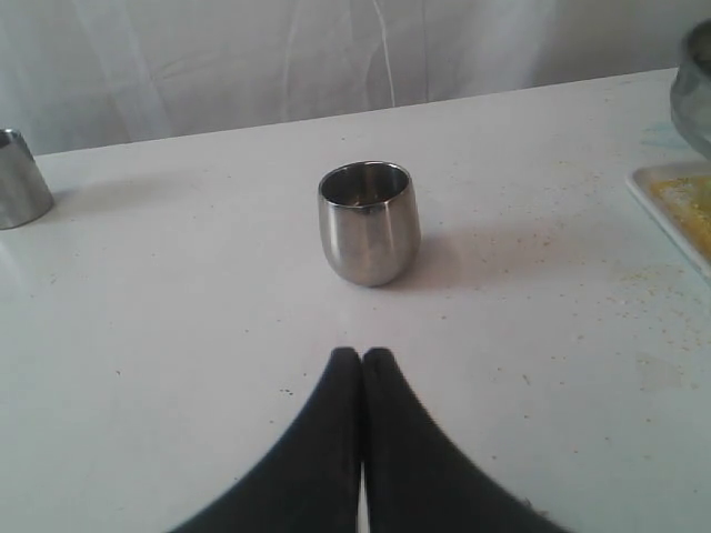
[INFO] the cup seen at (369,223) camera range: 0.36 meters.
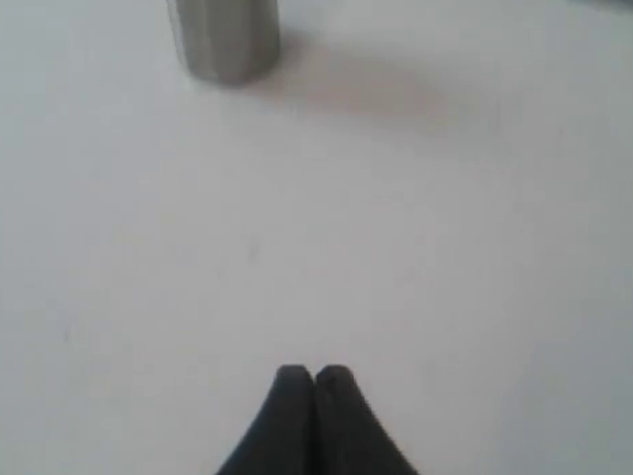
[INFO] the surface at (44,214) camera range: 0.38 meters.
